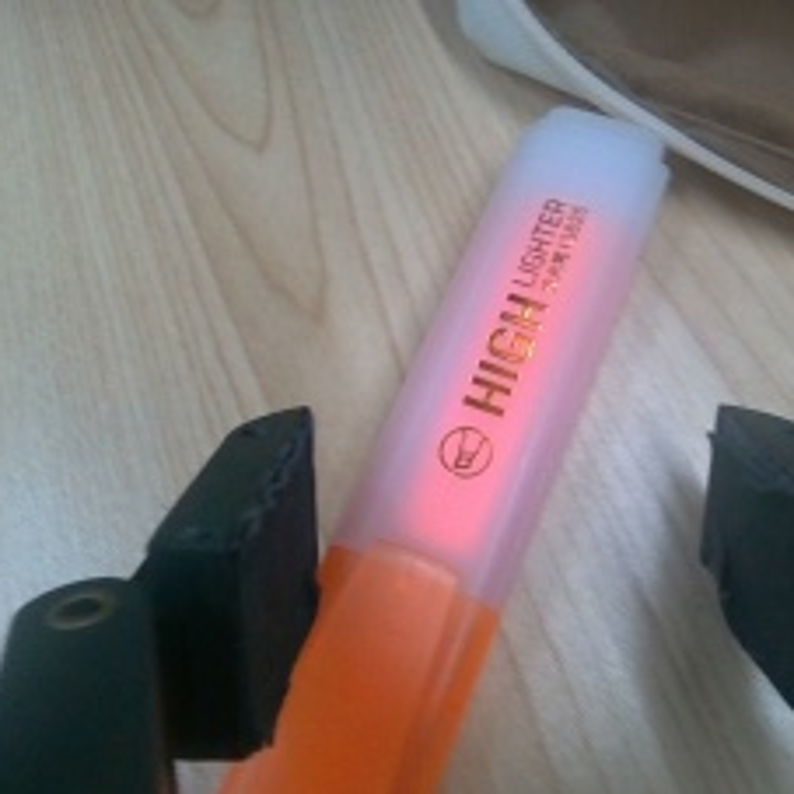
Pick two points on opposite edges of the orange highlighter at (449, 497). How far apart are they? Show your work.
Actual size ~ 2.4 cm
Endpoints: (370, 461), (530, 534)
Size in pixels = sqrt((530 - 370)**2 + (534 - 461)**2) = 176 px
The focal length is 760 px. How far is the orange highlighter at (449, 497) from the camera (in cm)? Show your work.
Depth = focal length * actual size / size in pixels = 760 * 2.4 / 176 = 10.4 cm
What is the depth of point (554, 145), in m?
0.121
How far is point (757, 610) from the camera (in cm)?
8.2
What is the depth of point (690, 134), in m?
0.128
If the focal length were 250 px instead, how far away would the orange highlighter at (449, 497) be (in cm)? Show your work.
Depth = focal length * actual size / size in pixels = 250 * 2.4 / 176 = 3.4 cm
